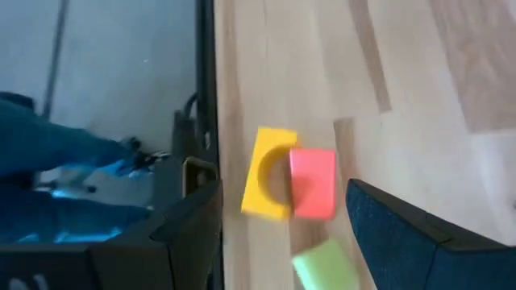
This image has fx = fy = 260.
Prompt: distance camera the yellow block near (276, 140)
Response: Approximately 0.184 meters

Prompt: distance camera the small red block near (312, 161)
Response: Approximately 0.171 meters

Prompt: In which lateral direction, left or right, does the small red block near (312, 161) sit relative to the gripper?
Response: Right

